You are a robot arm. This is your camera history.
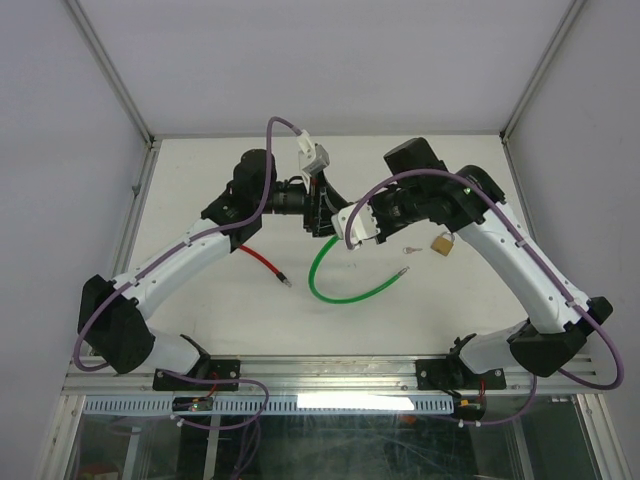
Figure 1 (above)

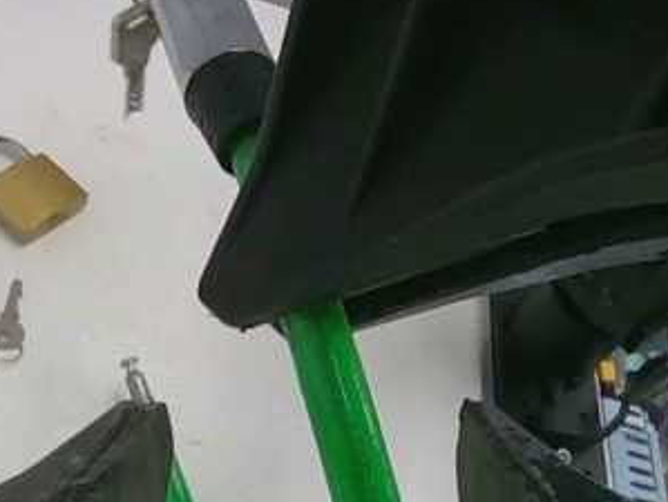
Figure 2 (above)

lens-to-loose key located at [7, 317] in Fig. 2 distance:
0.460 m
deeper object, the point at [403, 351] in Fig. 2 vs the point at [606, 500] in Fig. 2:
The point at [403, 351] in Fig. 2
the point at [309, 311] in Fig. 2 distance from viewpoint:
0.154 m
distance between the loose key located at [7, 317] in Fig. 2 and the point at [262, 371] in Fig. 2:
0.141 m
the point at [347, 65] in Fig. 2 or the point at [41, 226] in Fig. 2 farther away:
The point at [41, 226] in Fig. 2
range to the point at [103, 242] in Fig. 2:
0.510 m
